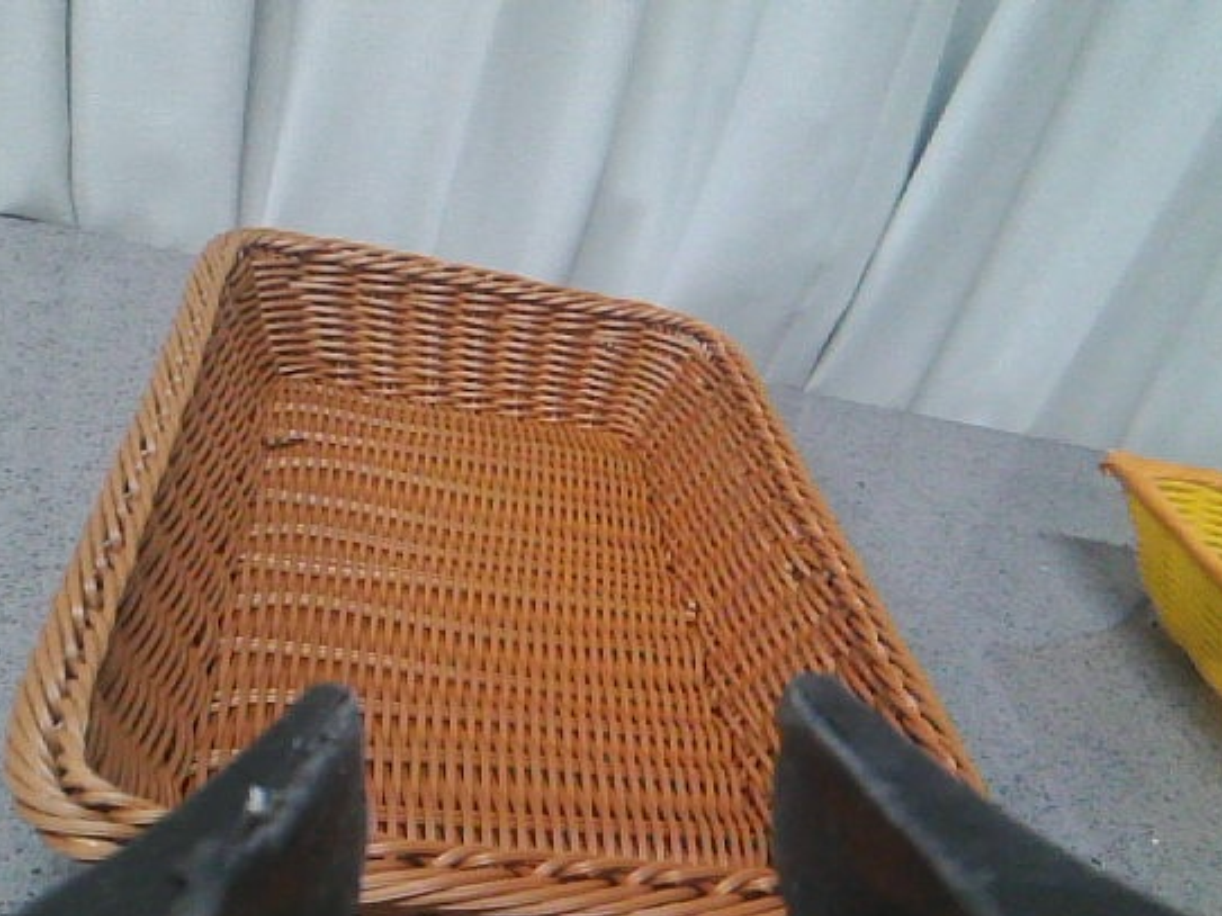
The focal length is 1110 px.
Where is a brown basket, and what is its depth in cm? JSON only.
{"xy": [505, 505], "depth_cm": 45.2}
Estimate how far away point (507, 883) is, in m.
0.231
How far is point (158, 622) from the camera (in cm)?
30.0
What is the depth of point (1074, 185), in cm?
64.6
